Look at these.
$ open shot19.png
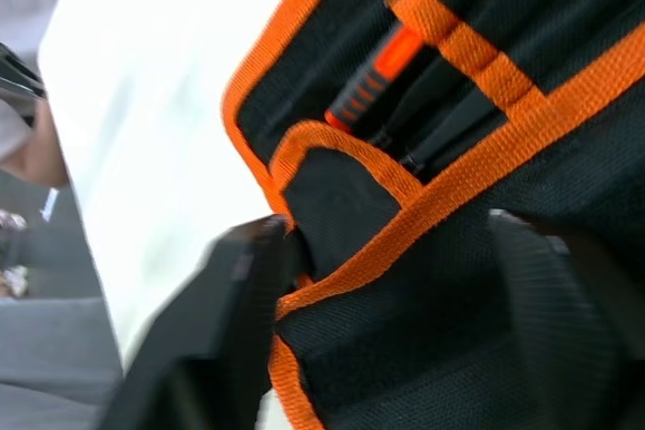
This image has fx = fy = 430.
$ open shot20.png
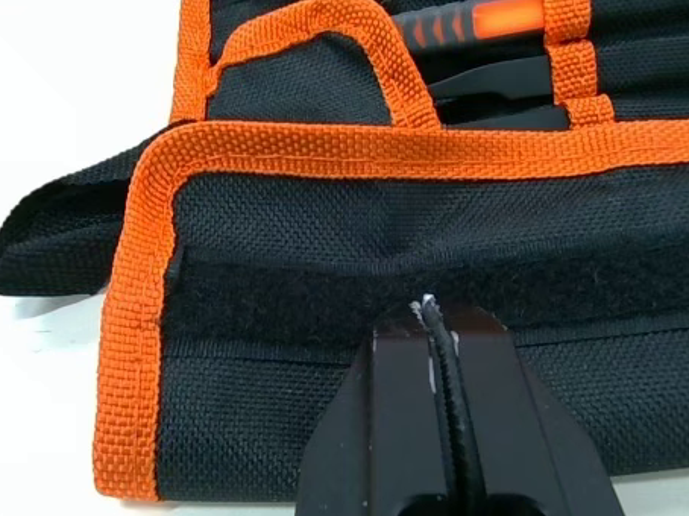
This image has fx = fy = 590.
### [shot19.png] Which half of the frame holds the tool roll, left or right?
Right.

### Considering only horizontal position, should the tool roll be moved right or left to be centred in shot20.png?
Left.

